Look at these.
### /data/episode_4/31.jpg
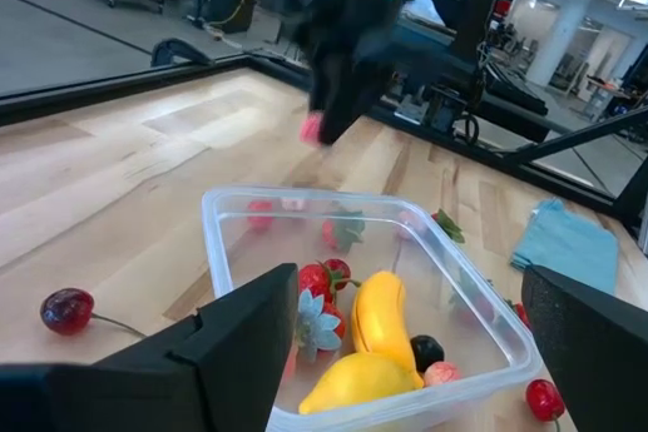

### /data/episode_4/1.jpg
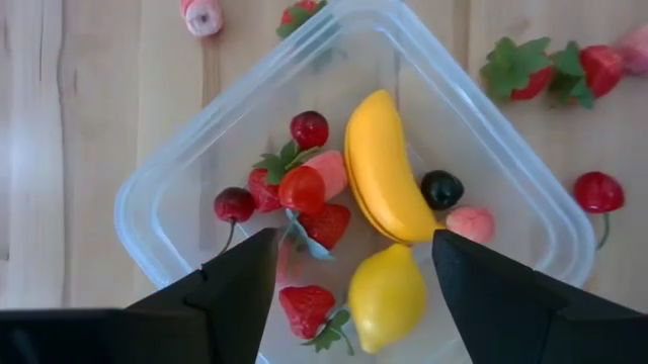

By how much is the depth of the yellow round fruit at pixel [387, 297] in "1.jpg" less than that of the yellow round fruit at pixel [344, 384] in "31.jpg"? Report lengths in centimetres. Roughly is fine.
3 cm
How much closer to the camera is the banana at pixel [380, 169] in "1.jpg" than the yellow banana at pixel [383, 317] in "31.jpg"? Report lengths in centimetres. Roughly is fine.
7 cm
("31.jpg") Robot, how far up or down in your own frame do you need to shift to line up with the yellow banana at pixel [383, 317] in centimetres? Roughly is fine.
down by 9 cm
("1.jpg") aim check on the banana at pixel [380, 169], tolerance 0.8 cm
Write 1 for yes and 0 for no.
0
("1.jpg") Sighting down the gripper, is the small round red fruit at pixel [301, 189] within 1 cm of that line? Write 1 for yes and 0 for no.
0
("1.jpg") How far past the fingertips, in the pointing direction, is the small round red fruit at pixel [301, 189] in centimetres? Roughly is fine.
7 cm
